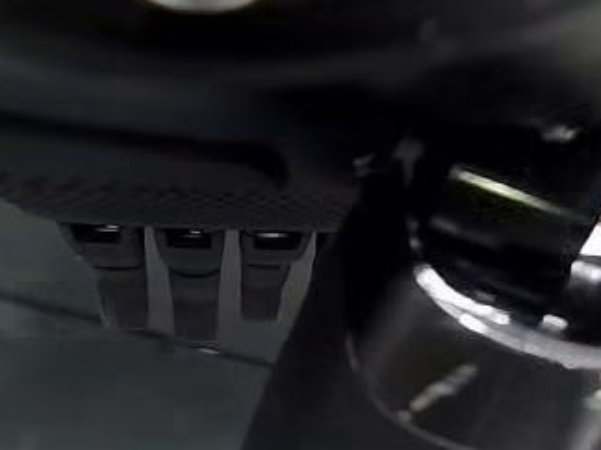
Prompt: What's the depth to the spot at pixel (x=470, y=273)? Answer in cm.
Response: 5.6 cm

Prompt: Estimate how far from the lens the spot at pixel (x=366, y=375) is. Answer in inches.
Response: 2.1 in

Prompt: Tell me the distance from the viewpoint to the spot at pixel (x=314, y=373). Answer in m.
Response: 0.059 m

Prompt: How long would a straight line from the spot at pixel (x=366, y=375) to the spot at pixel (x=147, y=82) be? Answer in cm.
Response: 3.3 cm

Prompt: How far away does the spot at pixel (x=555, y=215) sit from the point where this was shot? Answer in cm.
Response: 5.7 cm

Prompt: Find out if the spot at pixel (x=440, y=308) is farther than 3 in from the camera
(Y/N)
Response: N

